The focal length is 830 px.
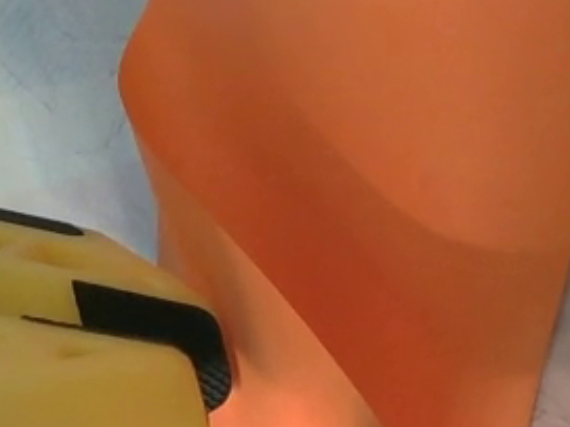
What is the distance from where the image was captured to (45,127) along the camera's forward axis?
0.215 metres

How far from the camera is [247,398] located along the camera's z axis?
0.508ft

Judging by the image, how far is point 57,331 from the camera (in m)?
0.107

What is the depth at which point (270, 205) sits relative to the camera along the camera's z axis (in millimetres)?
138

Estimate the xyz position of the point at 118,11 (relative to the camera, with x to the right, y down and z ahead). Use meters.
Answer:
(-0.032, -0.039, 0.167)

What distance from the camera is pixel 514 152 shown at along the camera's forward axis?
0.095 metres

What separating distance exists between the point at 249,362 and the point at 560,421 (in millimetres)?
63

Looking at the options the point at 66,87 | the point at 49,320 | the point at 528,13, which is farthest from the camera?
the point at 66,87

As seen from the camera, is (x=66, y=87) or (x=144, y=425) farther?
(x=66, y=87)

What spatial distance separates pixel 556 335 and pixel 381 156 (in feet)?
0.113

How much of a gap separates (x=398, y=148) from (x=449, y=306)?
0.074ft

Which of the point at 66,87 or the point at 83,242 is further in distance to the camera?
the point at 66,87

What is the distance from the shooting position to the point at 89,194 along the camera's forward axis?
20.4cm

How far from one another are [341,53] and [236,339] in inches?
2.36

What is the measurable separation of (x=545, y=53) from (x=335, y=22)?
3.6 centimetres

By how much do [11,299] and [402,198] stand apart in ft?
0.192

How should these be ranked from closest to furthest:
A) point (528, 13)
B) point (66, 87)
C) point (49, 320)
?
point (528, 13) < point (49, 320) < point (66, 87)

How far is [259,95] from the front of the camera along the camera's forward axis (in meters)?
0.136

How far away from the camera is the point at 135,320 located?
126mm

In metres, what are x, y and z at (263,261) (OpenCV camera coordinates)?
(-0.003, 0.008, 0.140)

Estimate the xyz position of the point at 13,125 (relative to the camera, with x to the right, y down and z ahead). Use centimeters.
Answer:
(-7.1, -2.3, 23.3)

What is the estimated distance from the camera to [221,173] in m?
0.147

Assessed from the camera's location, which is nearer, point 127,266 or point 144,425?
point 144,425
